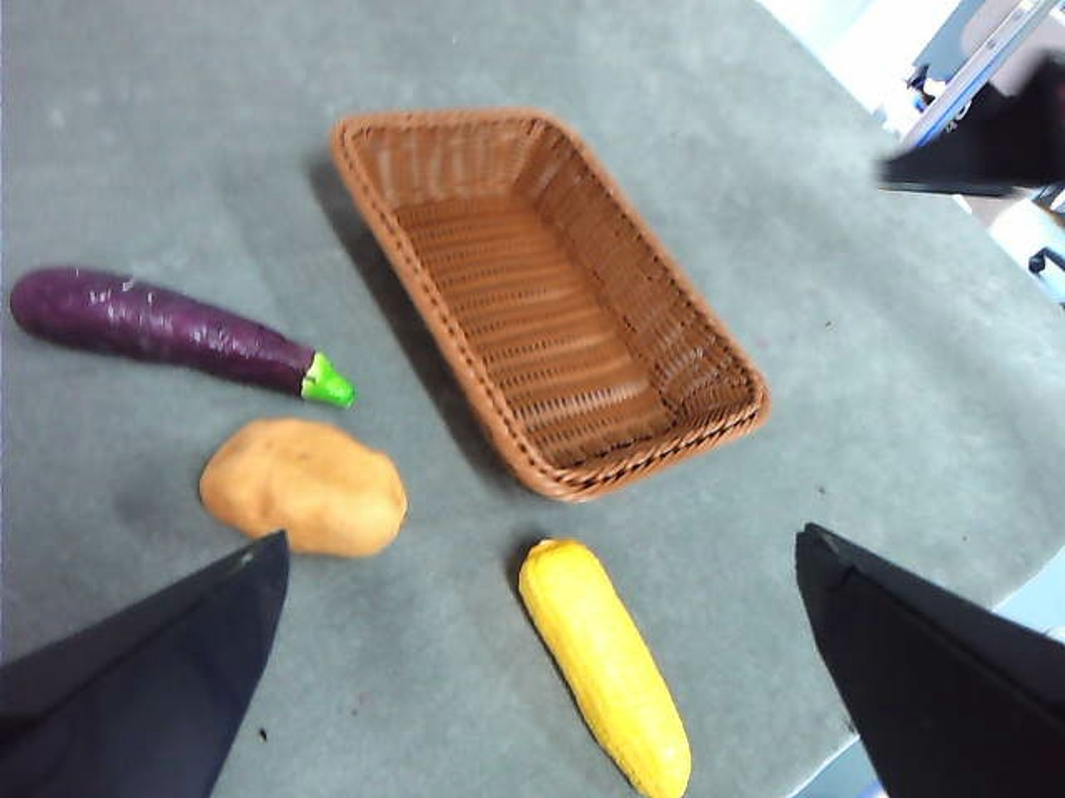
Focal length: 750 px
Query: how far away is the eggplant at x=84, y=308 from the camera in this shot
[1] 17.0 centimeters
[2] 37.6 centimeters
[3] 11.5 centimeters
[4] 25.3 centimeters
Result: [2] 37.6 centimeters
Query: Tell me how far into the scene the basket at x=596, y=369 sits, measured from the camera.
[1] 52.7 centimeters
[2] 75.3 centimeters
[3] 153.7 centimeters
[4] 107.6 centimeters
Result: [1] 52.7 centimeters
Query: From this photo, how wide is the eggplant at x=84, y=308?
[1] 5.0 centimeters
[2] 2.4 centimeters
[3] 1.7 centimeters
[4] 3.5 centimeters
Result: [4] 3.5 centimeters
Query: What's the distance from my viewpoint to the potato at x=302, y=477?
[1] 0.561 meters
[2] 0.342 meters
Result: [2] 0.342 meters
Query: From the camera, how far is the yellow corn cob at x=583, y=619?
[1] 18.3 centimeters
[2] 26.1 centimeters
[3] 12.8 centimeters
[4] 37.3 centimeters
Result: [4] 37.3 centimeters
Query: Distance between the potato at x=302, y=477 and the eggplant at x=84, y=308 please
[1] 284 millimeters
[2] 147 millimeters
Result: [2] 147 millimeters
